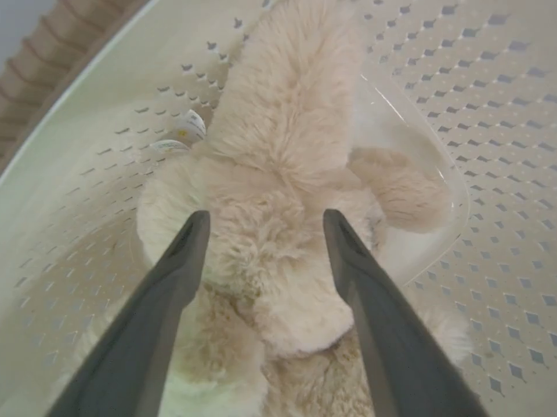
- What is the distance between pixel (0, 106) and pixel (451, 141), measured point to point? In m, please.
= 0.224
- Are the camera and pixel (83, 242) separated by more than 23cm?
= Nope
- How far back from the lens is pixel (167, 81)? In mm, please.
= 112
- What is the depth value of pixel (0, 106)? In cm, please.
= 7.8
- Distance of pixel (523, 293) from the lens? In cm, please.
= 16.1
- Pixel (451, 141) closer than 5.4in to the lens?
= Nope
